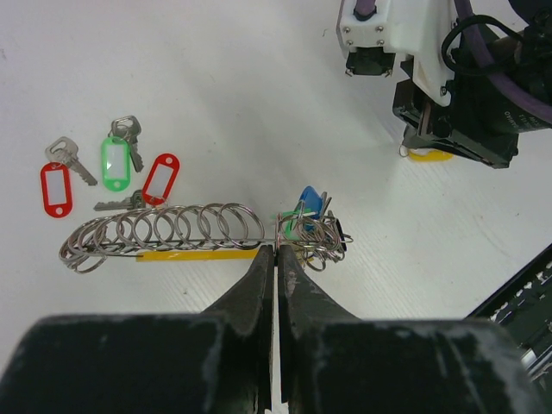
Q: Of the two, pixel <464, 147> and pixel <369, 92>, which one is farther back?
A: pixel <369, 92>
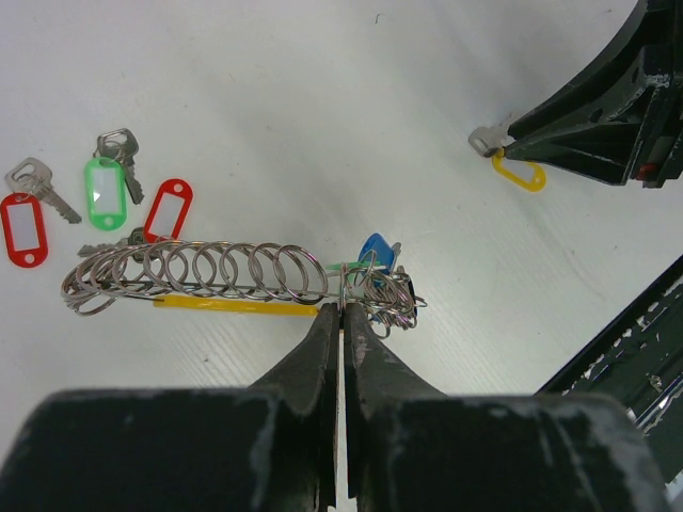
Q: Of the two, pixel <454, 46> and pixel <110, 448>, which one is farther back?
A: pixel <454, 46>
